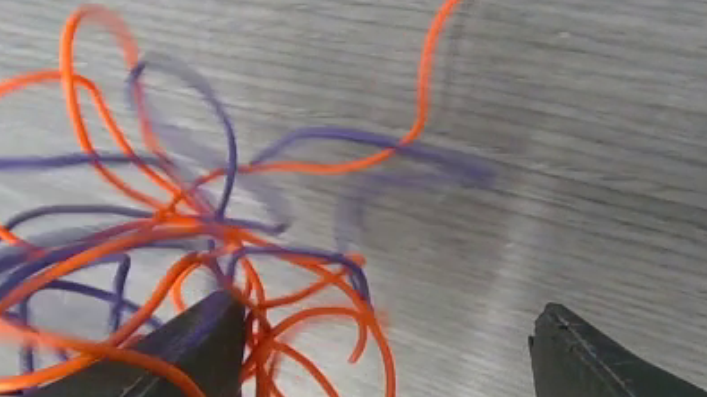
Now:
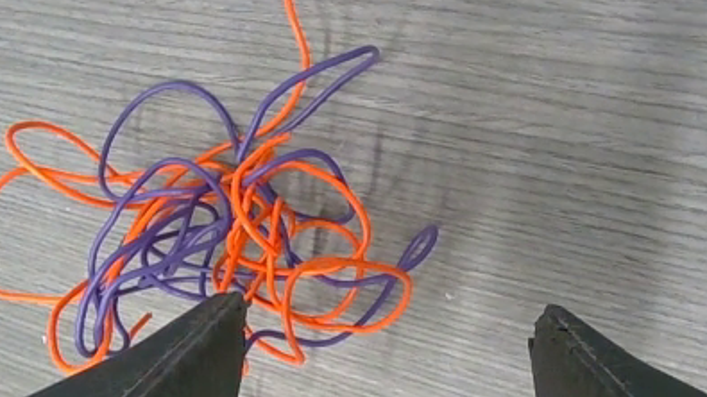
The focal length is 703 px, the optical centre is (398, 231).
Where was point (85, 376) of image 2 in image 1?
on the gripper
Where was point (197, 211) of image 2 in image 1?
moved
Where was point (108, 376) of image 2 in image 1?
on the gripper
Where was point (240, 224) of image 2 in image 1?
moved
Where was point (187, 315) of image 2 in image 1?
on the gripper
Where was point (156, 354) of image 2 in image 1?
on the gripper
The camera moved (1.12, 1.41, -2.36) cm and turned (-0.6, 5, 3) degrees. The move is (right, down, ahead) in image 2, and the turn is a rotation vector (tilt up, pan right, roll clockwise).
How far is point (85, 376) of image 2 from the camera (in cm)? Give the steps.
Match in image 1: it moves with the camera, so can't triangulate
Depth by eye ≈ 9.8 cm
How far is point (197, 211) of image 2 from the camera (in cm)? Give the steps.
Match in image 1: it moved, so can't triangulate
Depth by eye ≈ 21.5 cm
